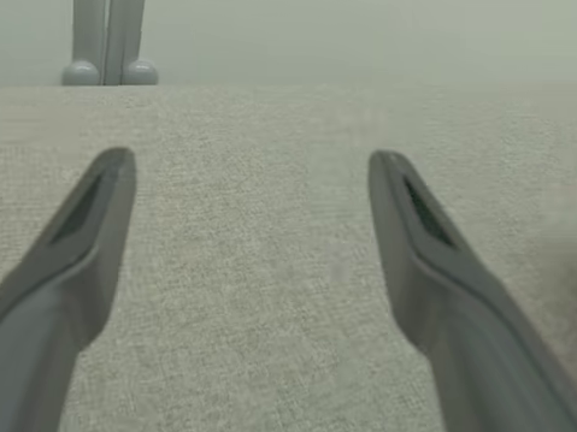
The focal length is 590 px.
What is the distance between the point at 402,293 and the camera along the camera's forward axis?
0.090 meters

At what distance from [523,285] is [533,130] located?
0.605ft

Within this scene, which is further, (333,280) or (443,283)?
(333,280)

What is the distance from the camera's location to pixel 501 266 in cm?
28.4

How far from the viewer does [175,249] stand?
0.242 m

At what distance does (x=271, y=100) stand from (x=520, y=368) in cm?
32.8

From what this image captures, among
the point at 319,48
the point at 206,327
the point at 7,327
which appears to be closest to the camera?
the point at 7,327

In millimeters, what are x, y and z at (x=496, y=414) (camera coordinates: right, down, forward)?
(23, 22, 71)

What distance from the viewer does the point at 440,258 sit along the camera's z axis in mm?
85

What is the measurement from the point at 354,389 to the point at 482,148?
0.724 ft

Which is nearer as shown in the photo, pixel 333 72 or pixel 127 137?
pixel 127 137

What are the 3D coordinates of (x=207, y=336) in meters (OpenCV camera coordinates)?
(-0.029, 0.042, 0.213)

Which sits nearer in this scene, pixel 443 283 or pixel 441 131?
pixel 443 283

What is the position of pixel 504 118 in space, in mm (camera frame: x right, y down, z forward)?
(155, -72, 430)

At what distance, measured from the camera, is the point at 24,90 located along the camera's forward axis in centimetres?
33.8

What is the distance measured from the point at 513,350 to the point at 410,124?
12.82 inches

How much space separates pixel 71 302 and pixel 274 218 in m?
0.198

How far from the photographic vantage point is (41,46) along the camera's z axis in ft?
1.951

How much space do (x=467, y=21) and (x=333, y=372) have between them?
71.6 centimetres

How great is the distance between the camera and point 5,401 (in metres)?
0.064

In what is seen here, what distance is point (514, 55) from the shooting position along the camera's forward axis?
2.913ft

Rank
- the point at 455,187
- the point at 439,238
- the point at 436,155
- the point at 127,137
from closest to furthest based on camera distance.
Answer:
the point at 439,238, the point at 127,137, the point at 455,187, the point at 436,155

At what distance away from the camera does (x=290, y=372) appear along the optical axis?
21.1cm
